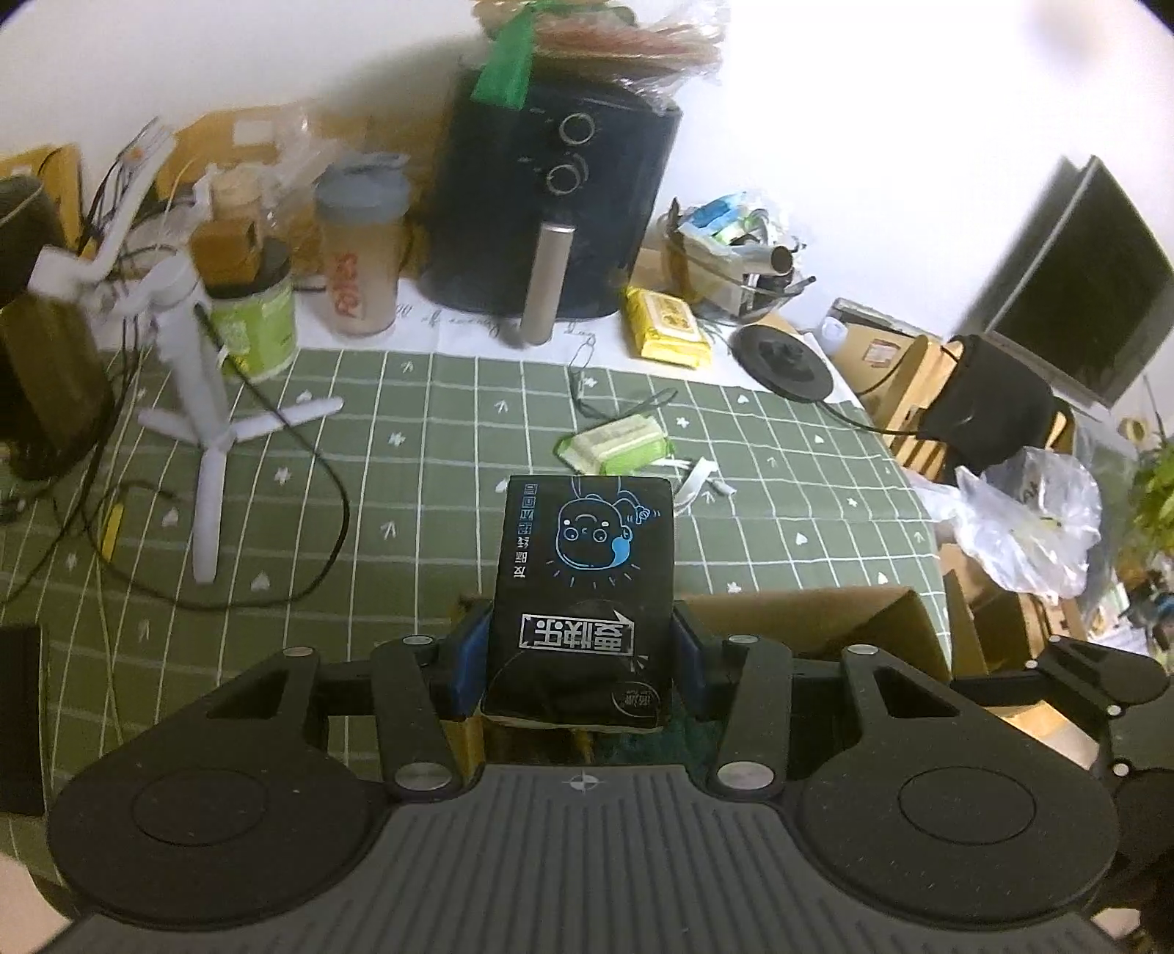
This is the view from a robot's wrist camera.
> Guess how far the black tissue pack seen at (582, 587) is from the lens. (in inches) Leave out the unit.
5.4
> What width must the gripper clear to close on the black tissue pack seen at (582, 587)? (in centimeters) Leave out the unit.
4.6
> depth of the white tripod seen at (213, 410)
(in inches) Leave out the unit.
13.7
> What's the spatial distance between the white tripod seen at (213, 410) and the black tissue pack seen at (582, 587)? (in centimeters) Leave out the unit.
36.3
